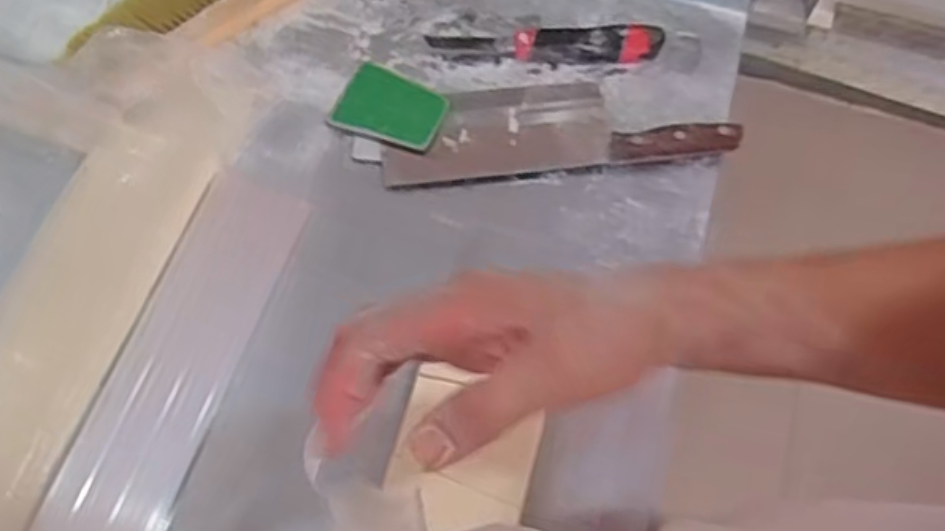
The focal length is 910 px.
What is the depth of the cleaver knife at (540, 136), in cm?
82.3
